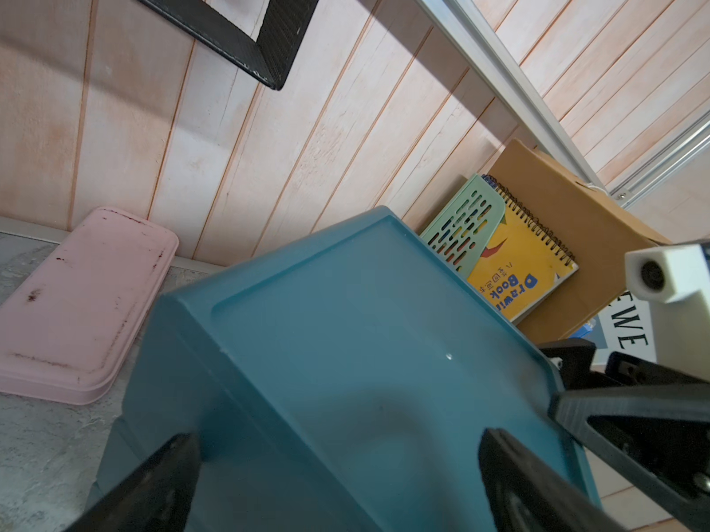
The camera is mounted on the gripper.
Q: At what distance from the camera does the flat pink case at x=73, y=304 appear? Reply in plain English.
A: Roughly 23.9 centimeters from the viewpoint.
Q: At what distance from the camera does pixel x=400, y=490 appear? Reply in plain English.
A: Roughly 9.2 centimeters from the viewpoint.
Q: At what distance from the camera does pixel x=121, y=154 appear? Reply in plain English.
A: Roughly 30.6 centimeters from the viewpoint.
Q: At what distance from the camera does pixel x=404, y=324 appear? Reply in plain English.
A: Roughly 14.8 centimeters from the viewpoint.
